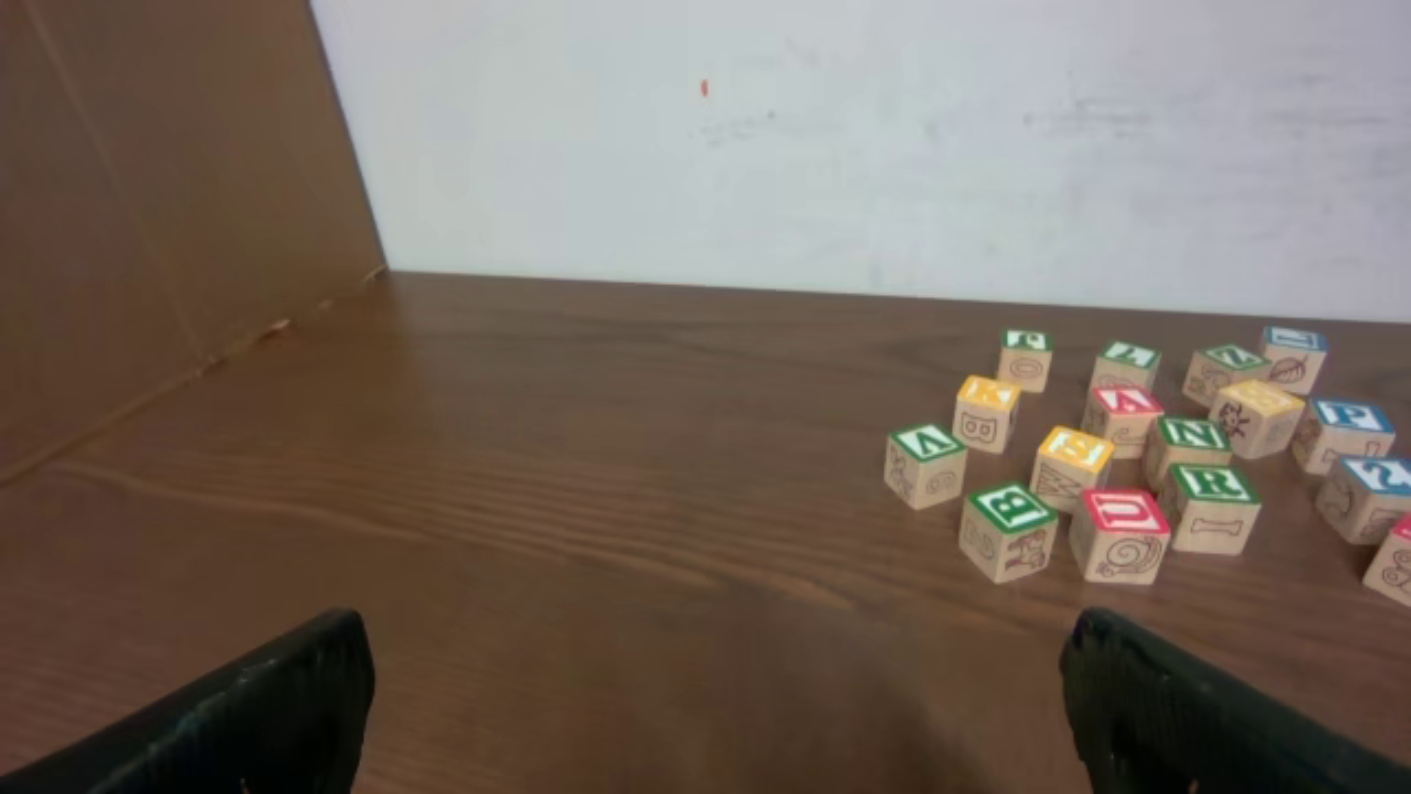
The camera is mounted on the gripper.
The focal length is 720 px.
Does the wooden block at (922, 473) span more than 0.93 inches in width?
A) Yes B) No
A)
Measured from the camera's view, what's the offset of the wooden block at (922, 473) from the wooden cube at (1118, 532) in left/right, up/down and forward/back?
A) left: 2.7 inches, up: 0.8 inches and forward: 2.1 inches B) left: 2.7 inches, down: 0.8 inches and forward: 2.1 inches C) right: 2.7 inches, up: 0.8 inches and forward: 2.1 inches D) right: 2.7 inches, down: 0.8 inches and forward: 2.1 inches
A)
